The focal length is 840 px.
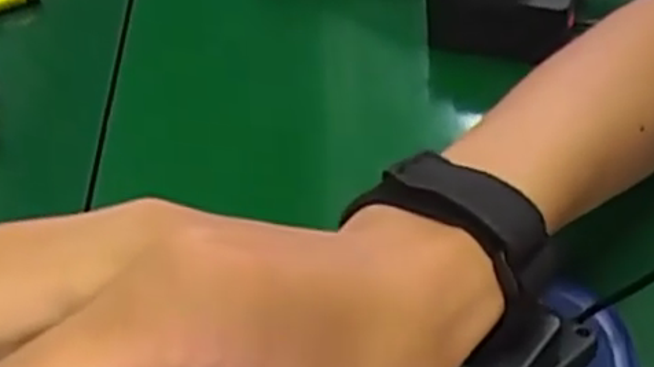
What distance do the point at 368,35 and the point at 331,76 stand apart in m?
0.05

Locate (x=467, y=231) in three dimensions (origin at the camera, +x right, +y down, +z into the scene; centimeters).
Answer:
(3.9, 1.3, 23.1)

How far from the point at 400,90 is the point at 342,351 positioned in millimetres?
434

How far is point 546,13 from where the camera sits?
43.0cm

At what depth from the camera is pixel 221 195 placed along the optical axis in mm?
676

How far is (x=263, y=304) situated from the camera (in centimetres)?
16.9

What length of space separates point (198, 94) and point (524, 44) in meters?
0.26

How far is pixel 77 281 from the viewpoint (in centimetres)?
17.2

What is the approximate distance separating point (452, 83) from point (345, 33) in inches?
4.45

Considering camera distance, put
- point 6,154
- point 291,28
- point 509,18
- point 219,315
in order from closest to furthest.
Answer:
point 219,315 → point 509,18 → point 6,154 → point 291,28

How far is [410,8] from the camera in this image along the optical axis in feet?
1.79

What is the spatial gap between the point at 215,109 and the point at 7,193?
0.595 feet

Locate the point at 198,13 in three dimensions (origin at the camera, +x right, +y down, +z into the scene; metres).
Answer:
(-0.087, -0.116, 0.577)

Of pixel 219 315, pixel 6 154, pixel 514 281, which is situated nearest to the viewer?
pixel 219 315

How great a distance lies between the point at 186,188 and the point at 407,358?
495 mm

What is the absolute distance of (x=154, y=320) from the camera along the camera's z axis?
0.16m

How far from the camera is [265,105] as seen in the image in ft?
2.06

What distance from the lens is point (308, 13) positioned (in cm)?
56.2

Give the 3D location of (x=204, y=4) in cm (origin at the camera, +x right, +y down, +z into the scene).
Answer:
(-8.3, -12.1, 57.3)

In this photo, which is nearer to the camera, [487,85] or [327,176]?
[487,85]

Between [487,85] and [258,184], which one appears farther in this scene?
[258,184]

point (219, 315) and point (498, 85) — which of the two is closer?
point (219, 315)

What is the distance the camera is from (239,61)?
0.60 m
